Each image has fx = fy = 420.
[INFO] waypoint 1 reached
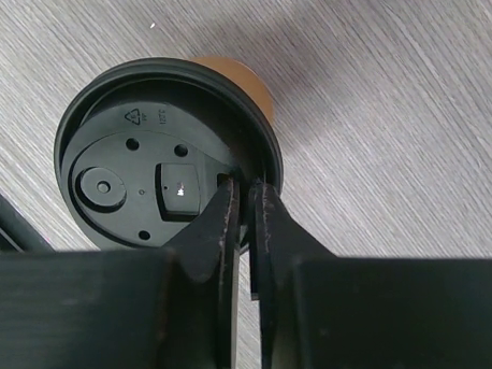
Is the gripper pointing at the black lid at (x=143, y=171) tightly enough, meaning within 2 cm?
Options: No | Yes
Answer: No
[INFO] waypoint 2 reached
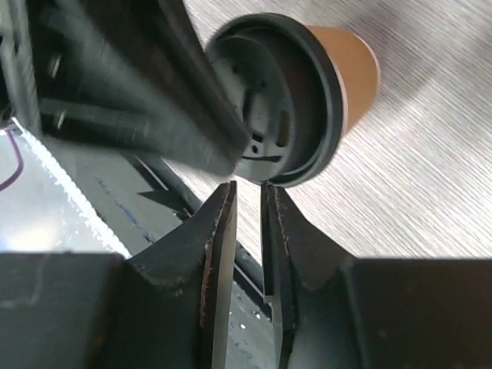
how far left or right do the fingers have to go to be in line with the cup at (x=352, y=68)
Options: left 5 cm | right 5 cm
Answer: right 5 cm
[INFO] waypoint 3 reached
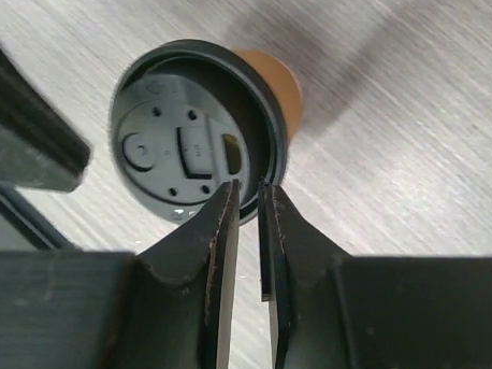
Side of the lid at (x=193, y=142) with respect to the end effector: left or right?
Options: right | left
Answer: left
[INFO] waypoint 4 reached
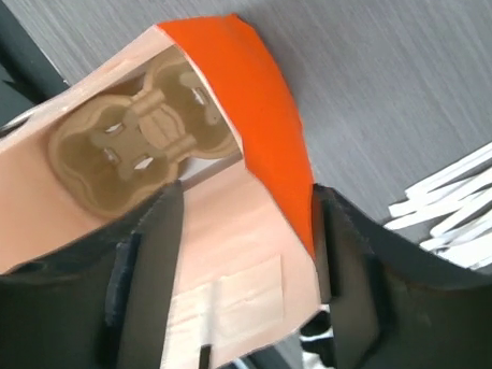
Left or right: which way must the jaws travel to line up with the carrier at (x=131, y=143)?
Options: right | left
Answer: left
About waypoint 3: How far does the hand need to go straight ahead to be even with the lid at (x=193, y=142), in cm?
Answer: 3 cm
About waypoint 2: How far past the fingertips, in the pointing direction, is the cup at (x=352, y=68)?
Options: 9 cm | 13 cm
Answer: 9 cm
